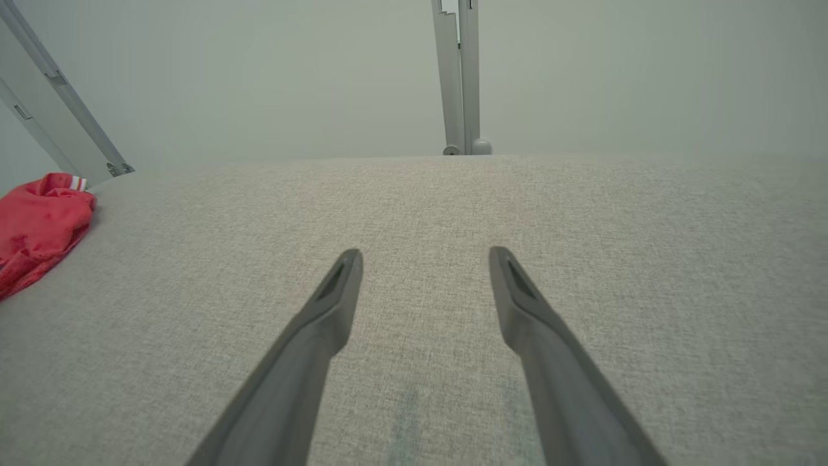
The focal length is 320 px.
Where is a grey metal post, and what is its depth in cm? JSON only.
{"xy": [453, 77], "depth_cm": 57.6}
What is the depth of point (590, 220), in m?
0.23
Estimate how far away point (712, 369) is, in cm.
13.9
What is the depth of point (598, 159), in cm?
30.8
